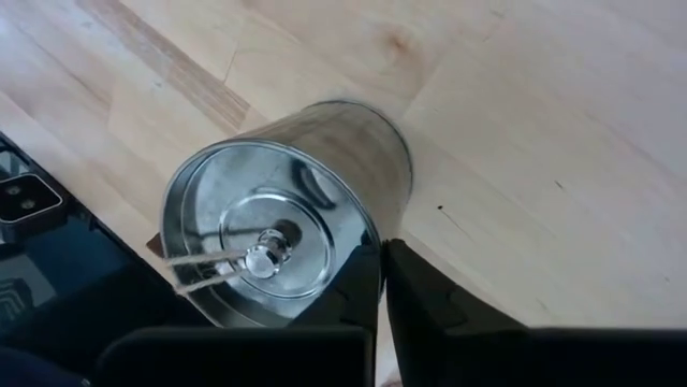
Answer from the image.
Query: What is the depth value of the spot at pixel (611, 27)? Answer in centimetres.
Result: The spot at pixel (611, 27) sits about 11.6 cm away.
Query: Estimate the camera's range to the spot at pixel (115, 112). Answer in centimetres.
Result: The spot at pixel (115, 112) sits about 18.5 cm away.
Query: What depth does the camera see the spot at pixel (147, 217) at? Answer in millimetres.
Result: The camera is 205 mm from the spot at pixel (147, 217).
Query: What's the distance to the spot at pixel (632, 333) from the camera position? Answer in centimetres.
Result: Close to 3.5 cm.
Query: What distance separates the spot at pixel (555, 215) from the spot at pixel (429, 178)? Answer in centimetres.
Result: Best guess: 5.2 cm.
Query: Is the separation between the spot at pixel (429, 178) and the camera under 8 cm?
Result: No
